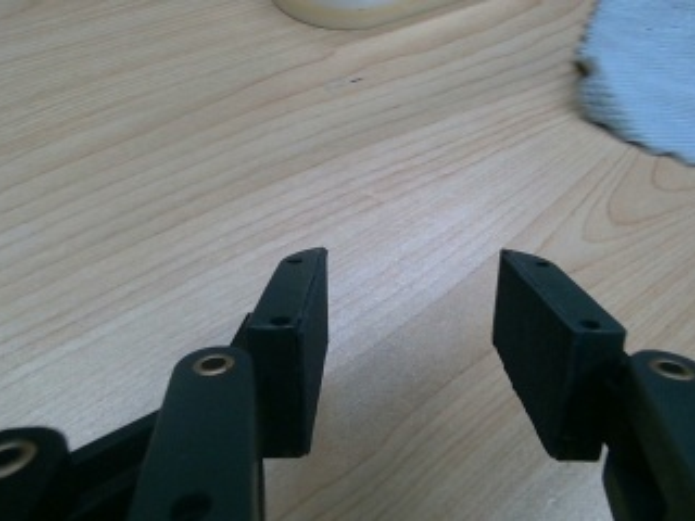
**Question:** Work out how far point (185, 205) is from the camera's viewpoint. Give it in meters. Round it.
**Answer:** 0.15 m

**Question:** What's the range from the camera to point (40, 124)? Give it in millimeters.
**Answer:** 168 mm

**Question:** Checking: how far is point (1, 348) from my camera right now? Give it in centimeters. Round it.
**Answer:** 12 cm

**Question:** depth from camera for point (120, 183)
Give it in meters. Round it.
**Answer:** 0.16 m

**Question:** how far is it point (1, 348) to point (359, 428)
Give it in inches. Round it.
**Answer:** 4 in

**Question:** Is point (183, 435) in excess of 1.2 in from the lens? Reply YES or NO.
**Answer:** YES

